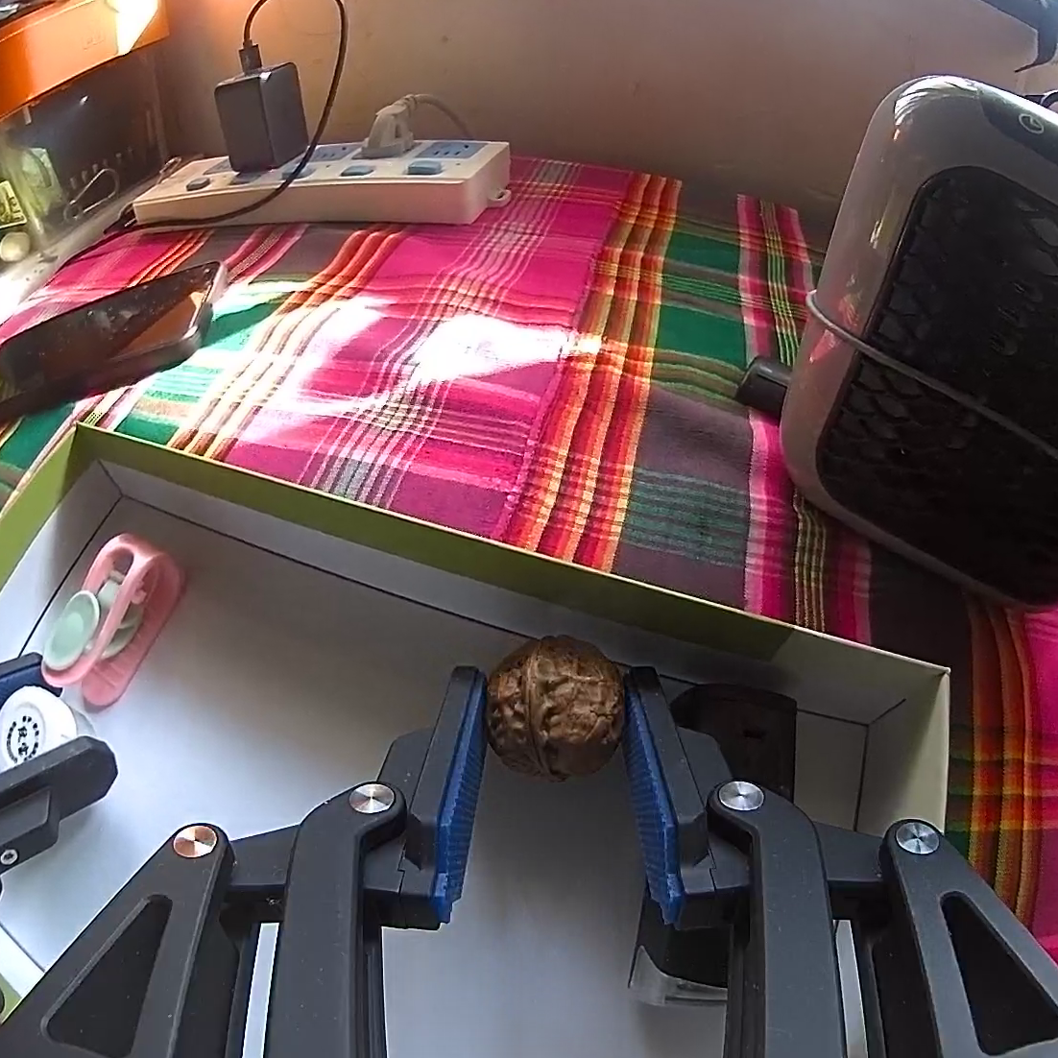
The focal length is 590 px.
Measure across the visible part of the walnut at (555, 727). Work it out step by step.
Physical span ≈ 2.9 cm
Opposite edges: (555, 637), (555, 781)
Span in the image = 781 - 637 = 144 px
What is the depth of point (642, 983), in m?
0.090
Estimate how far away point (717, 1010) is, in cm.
9.1
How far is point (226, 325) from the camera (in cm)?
21.9
